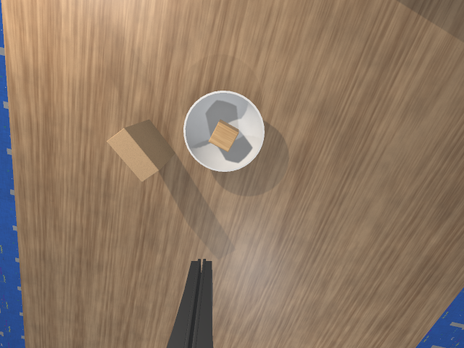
The left/right displacement of the bowl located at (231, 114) relative to the tool tip is two centimetres to the right.
The left/right displacement of the box located at (142, 148) relative to the tool tip is ten centimetres to the left.
The left/right displacement of the spot at (138, 83) relative to the tool tip is thirteen centimetres to the left.
The left/right displacement of the spot at (360, 146) relative to the tool tip is twenty-five centimetres to the right.
The left/right displacement of the spot at (119, 119) relative to the tool tip is seventeen centimetres to the left.
